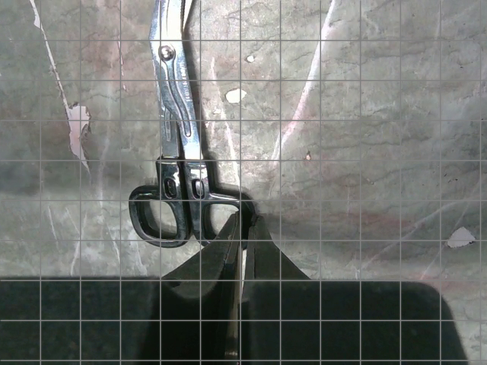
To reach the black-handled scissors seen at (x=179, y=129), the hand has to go left.
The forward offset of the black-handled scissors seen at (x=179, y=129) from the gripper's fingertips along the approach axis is 2.5 centimeters.
